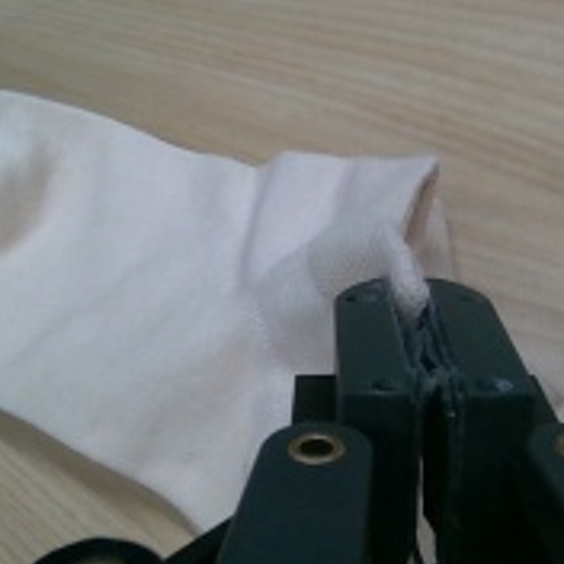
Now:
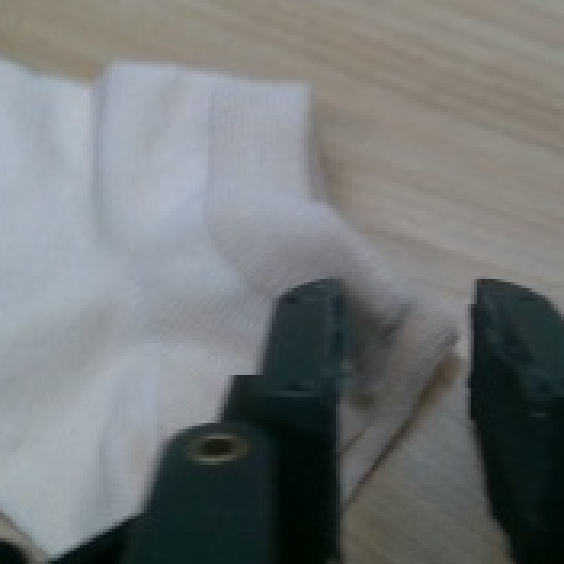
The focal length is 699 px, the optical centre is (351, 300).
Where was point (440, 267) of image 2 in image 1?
[561, 327]
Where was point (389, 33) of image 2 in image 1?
[509, 128]
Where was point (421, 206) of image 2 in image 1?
[544, 276]
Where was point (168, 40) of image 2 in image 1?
[318, 137]
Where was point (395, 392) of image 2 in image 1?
hidden
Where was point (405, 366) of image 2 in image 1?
hidden
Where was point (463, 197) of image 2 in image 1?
out of view
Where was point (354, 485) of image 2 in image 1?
hidden
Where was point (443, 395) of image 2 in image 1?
out of view
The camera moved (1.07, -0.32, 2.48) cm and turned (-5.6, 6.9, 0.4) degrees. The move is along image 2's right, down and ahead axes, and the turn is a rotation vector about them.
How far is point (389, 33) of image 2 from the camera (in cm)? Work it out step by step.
Match in image 1: (509, 128)
Lens distortion: small
Corrected for the turn = (509, 128) rotated by (5.6, -6.9, -0.4) degrees = (424, 57)
Shift in x = 424 - 389 = 35 px
Pixels from centre = 424 - 351 = 73 px
Depth = (focal length × move right - pixels from centre × move ahead) / shift = (699 × 1.07 - 73 × 2.48) / 35 = (747.93 - 181.04) / 35 = 566.89 / 35 = 16.2 cm
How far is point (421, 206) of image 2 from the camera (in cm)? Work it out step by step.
Match in image 1: (544, 276)
Lens distortion: small
Corrected for the turn = (544, 276) rotated by (5.6, -6.9, -0.4) degrees = (457, 208)
Shift in x = 457 - 421 = 36 px
Pixels from centre = 457 - 351 = 106 px
Depth = (focal length × move right - pixels from centre × move ahead) / shift = (699 × 1.07 - 106 × 2.48) / 36 = (747.93 - 262.88) / 36 = 485.05 / 36 = 13.5 cm
